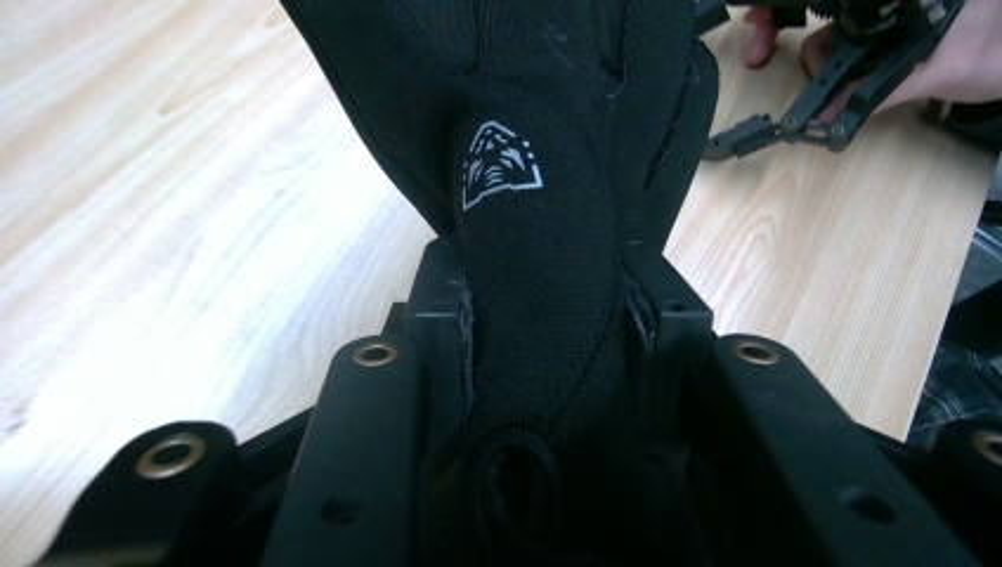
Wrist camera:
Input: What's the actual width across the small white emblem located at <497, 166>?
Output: 1.4 cm.
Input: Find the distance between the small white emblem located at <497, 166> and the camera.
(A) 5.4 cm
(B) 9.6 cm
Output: (B)
